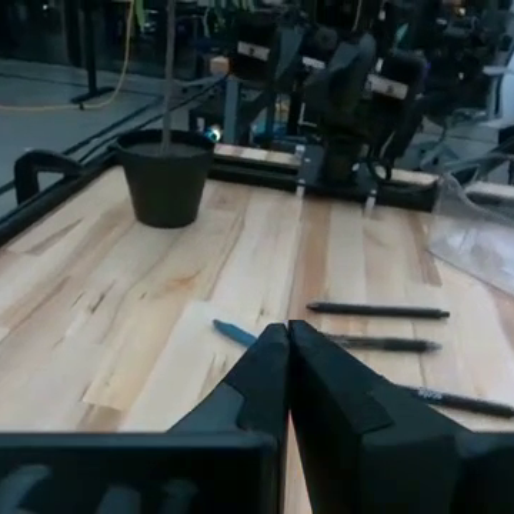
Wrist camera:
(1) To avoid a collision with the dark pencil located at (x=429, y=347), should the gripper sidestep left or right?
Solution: left
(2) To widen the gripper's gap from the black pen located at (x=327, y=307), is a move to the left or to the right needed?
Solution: left
